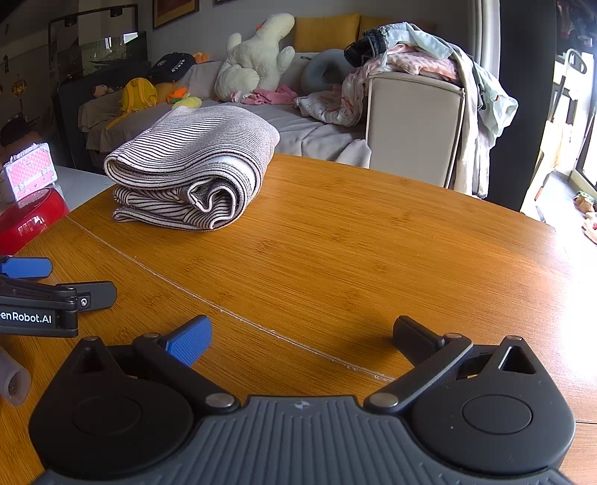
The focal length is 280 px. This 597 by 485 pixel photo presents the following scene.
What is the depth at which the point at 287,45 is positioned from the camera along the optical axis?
1.252 m

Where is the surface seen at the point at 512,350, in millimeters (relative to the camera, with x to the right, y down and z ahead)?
(70, 32, 69)

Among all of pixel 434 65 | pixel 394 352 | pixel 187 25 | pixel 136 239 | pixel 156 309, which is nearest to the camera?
pixel 394 352

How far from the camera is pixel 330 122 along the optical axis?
79.9 centimetres

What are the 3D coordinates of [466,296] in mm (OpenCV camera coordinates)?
(118, 31, 173)

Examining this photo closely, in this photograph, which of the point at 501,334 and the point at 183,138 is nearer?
the point at 501,334

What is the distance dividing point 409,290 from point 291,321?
83mm

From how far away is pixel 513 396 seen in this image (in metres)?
0.044

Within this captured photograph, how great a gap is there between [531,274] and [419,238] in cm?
11.7

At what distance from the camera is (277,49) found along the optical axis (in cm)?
116.5

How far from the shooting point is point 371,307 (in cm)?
16.9

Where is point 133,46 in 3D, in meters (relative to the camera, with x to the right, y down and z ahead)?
(-1.660, -2.041, 1.794)

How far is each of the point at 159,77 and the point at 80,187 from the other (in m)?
1.443

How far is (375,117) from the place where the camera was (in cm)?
63.4

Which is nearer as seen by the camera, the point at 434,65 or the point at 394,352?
the point at 394,352

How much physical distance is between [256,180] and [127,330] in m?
0.154

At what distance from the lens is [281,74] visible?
46.70 inches

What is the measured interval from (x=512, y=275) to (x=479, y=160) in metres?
0.796

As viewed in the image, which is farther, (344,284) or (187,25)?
(187,25)

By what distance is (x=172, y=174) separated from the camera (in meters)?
0.220

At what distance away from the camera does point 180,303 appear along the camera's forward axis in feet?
0.557

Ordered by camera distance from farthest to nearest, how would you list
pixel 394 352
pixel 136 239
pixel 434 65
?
1. pixel 434 65
2. pixel 136 239
3. pixel 394 352

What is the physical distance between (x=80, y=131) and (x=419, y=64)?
8.052 feet
